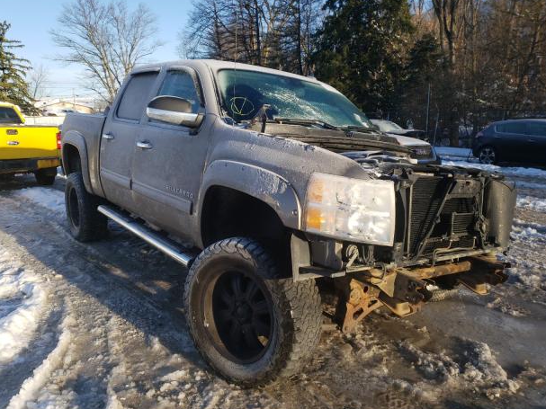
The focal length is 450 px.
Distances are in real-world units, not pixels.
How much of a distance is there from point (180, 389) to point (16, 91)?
45838mm

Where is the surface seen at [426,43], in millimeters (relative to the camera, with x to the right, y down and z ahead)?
(8232, -8619, 24108)

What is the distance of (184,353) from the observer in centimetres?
306

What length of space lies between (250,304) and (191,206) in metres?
0.87

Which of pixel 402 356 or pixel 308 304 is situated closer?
pixel 308 304

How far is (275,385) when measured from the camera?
8.94ft

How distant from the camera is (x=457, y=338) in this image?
3.32 metres

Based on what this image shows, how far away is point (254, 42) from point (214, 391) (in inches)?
1268

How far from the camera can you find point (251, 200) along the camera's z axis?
2984 mm

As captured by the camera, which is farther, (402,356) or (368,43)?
(368,43)

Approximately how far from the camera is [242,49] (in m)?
32.3

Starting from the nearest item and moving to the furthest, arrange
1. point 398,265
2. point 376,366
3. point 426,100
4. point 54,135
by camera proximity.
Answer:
point 398,265 → point 376,366 → point 54,135 → point 426,100

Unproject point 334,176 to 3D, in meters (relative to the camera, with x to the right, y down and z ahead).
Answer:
(0.31, -0.14, 2.27)

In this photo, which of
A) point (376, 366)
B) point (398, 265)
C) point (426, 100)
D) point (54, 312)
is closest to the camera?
point (398, 265)

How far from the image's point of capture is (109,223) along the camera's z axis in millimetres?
6533

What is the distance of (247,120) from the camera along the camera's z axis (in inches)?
127

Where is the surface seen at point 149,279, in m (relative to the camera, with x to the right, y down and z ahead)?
(-1.20, 0.73, 4.39)

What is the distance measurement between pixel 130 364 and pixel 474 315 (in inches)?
107

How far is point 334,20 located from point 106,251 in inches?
911

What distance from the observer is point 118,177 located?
4.32m

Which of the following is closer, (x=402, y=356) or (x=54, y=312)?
(x=402, y=356)

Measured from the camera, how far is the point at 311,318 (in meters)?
2.49

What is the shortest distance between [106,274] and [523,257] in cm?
445
